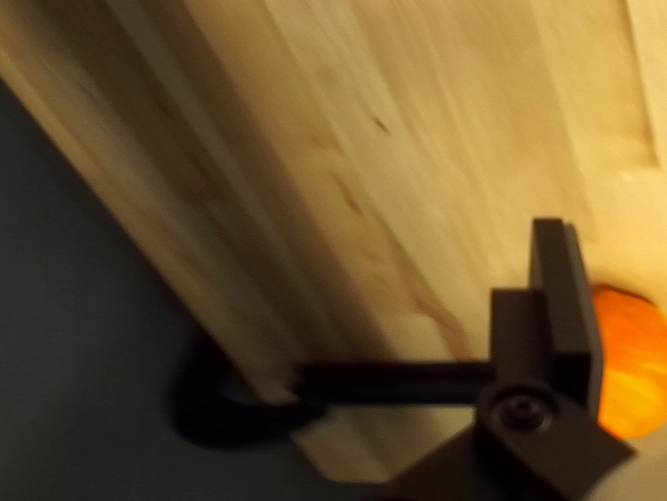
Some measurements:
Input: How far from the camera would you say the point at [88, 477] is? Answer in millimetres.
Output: About 512 millimetres.
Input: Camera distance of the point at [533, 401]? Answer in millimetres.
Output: Depth: 101 millimetres.
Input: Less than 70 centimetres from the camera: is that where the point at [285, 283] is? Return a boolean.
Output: True
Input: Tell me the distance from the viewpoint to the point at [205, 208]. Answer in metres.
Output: Estimated at 0.461 metres.
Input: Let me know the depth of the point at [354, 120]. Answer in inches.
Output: Looks like 15.0 inches.
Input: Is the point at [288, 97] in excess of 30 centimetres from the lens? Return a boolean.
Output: True
